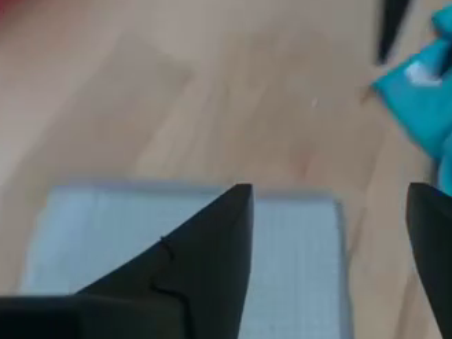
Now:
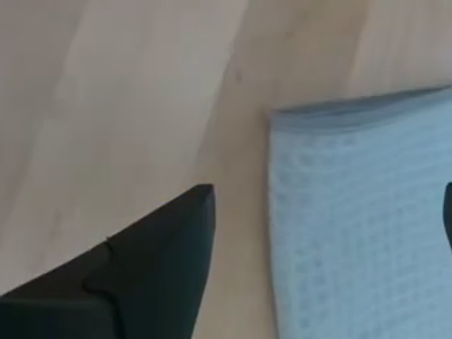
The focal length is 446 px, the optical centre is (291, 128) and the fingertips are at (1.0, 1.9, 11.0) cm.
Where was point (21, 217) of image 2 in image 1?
out of view
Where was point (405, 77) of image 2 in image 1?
[186, 175]
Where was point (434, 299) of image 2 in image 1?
out of view
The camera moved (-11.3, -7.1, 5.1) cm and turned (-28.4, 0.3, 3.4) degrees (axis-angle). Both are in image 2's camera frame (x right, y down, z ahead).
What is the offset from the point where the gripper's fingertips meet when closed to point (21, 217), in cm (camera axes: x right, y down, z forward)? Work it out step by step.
In image 1: out of view, so can't triangulate
Depth: about 12.9 cm
Right of the camera = (x - centre x) * depth / focal length = (21 - 291) * 12.9 / 446 = -7.8 cm
Down from the camera = (y - centre y) * depth / focal length = (217 - 128) * 12.9 / 446 = 2.6 cm
From the fingertips = (right, down, depth) - fingertips = (-7.8, 2.6, 12.9) - (1.0, 1.9, 11.0) = (-8.8, 0.7, 1.9) cm
Would closing now pinch that exact spot? no
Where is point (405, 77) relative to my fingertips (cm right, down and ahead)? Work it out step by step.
In image 1: (186, 175)
Lens distortion: small
Without the rotation = (186, 175) rotated by (28.4, -0.3, -3.4) degrees = (172, -49)
Disparity in x = 172 - 405 = -233 px
Pixels from centre = 172 - 291 = -119 px
Depth = (focal length * move right - pixels from centre * move ahead) / disparity = (446 * (-11.3) - (-119) * 5.1) / (-233) = (-5039.8 - (-606.9)) / (-233) = -4432.9 / (-233) = 19.0 cm
Right of the camera = (x - centre x) * depth / focal length = (405 - 291) * 19.0 / 446 = 4.9 cm
Down from the camera = (y - centre y) * depth / focal length = (77 - 128) * 19.0 / 446 = -2.2 cm
From the fingertips = (right, down, depth) - fingertips = (4.9, -2.2, 19.0) - (1.0, 1.9, 11.0) = (3.9, -4.1, 8.0) cm
Would closing now pinch that exact spot? no
